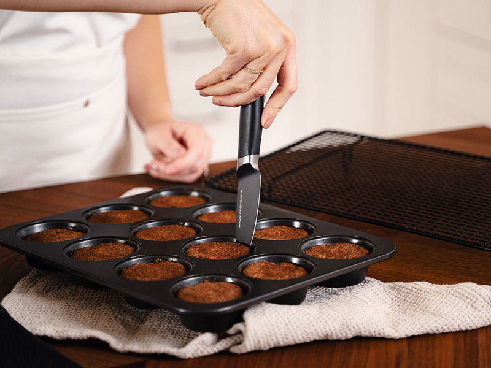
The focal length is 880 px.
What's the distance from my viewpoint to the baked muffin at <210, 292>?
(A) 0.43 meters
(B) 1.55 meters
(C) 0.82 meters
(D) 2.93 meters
C
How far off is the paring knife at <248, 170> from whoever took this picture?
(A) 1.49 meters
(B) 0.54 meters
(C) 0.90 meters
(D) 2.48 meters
C
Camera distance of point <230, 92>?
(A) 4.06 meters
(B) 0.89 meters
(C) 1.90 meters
B
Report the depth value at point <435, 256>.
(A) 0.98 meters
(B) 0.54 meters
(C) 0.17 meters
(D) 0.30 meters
A
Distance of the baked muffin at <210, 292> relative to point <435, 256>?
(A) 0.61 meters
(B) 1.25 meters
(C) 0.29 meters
C
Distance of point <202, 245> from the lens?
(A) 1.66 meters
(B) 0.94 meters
B
